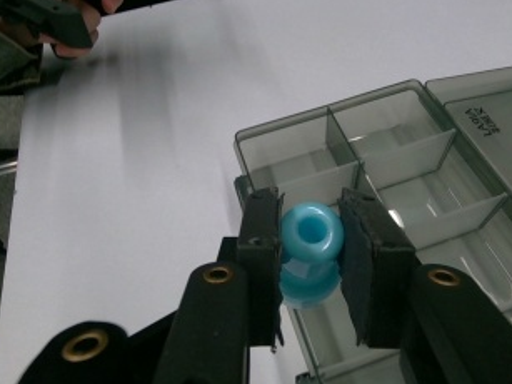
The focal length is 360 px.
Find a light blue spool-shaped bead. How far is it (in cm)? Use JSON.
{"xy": [311, 224], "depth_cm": 9.3}
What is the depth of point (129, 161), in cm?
28.3
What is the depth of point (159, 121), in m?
0.302
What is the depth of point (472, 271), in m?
0.212
